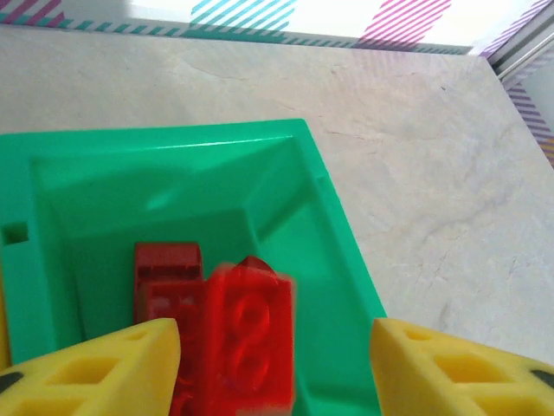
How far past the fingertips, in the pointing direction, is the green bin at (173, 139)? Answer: 6.2 centimeters.
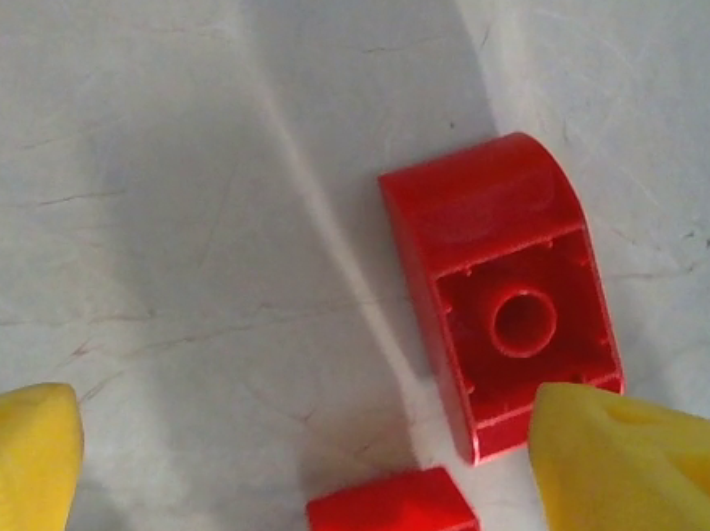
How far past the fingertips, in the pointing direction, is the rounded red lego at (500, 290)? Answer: 2.9 centimeters.
